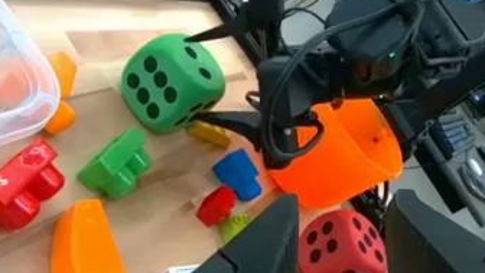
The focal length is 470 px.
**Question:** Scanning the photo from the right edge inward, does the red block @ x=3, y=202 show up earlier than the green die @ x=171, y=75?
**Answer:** No

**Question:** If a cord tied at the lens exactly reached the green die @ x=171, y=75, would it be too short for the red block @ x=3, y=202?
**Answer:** No

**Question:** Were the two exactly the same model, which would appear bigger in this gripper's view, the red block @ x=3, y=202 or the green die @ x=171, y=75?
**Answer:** The red block

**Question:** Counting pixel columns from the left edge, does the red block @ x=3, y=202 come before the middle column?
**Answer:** Yes

